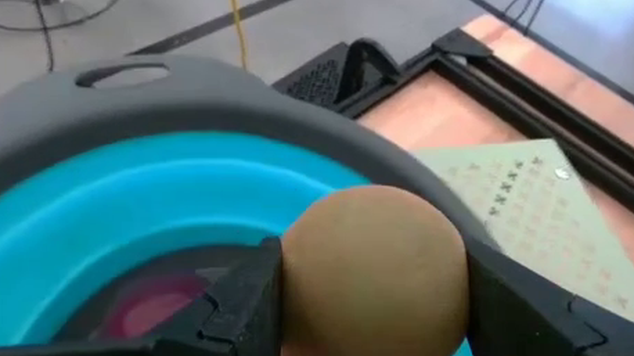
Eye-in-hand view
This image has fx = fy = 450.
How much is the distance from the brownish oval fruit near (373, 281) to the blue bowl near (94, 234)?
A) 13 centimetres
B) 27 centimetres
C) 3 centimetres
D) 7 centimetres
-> A
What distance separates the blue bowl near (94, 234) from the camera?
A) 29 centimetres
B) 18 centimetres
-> B
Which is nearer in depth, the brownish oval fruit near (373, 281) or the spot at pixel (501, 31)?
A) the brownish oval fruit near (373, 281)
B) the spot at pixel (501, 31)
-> A
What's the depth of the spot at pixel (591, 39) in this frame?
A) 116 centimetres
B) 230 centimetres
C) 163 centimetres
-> B
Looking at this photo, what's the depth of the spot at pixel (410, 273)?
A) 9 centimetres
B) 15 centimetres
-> A
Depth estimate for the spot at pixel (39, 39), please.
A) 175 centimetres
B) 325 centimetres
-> A
